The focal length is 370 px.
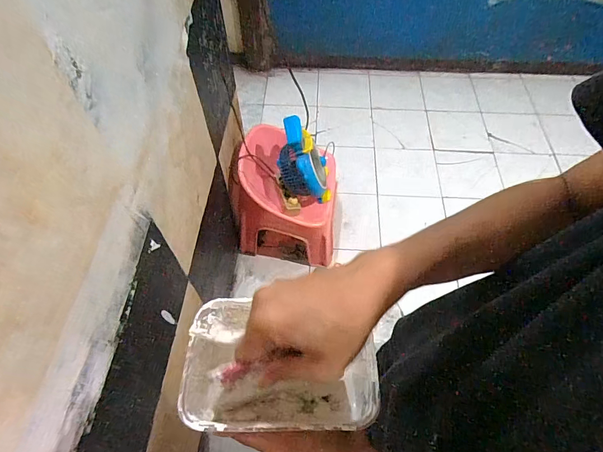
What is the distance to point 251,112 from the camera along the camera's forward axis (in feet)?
6.021

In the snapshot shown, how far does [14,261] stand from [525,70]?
2428mm

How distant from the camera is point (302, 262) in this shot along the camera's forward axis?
57.82 inches

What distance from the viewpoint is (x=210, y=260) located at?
1355 millimetres

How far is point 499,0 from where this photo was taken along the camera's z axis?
1724 mm

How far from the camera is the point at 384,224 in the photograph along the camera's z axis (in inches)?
63.49

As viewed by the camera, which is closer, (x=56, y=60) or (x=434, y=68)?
(x=56, y=60)

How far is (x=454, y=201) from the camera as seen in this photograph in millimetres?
1632

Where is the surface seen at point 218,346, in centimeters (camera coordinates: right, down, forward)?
(-8.4, 12.2, 37.2)

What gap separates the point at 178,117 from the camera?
77.2cm

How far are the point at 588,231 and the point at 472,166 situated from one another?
1.551 m

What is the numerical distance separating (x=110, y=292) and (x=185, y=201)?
0.345 meters

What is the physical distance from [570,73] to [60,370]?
101.45 inches

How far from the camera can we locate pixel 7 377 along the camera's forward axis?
14.82 inches

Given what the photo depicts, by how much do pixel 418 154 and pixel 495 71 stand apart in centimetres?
76.3

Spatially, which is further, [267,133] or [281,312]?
[267,133]

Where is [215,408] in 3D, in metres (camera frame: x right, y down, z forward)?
(-0.077, 0.164, 0.330)

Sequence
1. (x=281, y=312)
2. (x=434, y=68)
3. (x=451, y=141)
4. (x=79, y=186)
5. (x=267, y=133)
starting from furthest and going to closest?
(x=434, y=68), (x=451, y=141), (x=267, y=133), (x=79, y=186), (x=281, y=312)

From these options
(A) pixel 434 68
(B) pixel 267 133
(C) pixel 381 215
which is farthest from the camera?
(A) pixel 434 68

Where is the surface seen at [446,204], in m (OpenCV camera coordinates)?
(0.645, -0.096, 1.634)

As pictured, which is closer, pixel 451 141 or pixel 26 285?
pixel 26 285

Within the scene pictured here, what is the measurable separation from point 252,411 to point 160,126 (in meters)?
0.559

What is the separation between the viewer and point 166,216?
77.5 centimetres
